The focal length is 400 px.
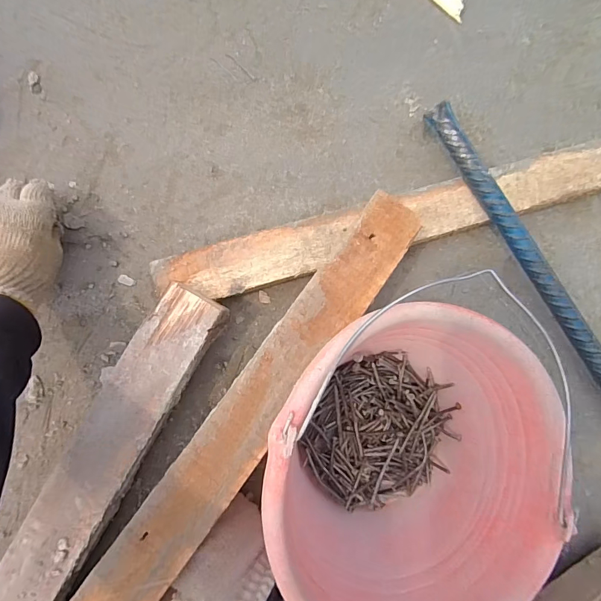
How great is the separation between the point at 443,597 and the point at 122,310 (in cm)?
40.4

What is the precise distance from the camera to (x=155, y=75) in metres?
0.48

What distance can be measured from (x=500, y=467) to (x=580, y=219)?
338mm

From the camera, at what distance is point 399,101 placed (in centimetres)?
49.8

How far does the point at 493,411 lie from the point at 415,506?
13.6 centimetres

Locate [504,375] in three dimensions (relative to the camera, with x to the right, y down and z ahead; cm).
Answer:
(17.1, 6.3, 33.6)

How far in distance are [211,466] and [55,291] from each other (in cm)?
26.2

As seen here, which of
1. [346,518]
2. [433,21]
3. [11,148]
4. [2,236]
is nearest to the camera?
[2,236]

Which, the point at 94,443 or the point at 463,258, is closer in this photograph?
the point at 94,443

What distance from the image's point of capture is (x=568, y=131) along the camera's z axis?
0.51 m

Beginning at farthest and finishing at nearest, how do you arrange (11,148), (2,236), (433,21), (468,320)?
(433,21) > (11,148) > (2,236) > (468,320)

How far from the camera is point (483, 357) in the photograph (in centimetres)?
34.3

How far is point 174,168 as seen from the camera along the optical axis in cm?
46.8

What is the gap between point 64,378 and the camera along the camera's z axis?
429 millimetres

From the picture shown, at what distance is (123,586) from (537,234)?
56.3cm

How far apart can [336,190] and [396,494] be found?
35.0cm

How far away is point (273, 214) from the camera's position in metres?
0.47

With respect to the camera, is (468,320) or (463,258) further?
(463,258)

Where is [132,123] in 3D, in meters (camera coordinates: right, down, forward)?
(-0.195, -0.205, 0.468)

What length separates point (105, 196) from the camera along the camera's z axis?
1.505ft

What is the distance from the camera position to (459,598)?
1.022 feet

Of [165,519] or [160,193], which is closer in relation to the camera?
[165,519]

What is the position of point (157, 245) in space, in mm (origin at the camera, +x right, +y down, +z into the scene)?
(-162, -61, 454)
